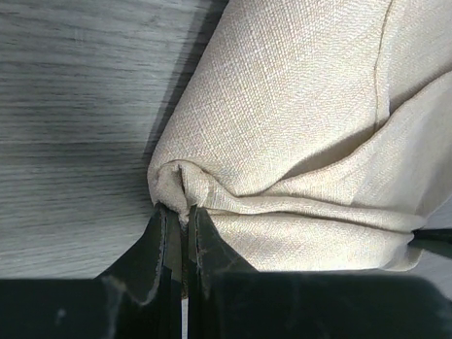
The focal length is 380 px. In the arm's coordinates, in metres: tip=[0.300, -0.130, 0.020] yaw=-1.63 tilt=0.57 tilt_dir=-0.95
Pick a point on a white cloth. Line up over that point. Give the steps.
White cloth: pixel (338, 109)
Spot straight below the gripper: (175, 202)
Offset right in the image ≈ 0.072 m
Offset up in the image ≈ 0.030 m
Image right, in the arm's axes = (cos(yaw), sin(yaw)) = (cos(-1.63), sin(-1.63)) = (-0.059, -0.998)
Image up, in the arm's axes = (-sin(yaw), cos(yaw)) = (0.998, -0.059)
Move = offset right × image right + offset up × image up = 0.072 × (-0.059, -0.998) + 0.030 × (0.998, -0.059) = (0.026, -0.074) m
Goal = tip + move = (0.300, -0.130) + (0.026, -0.074) = (0.326, -0.204) m
Distance to move = √(0.026² + (-0.074)²) = 0.078 m
Lined up before the move (within 0.02 m)? 0.078 ≥ 0.02, so no
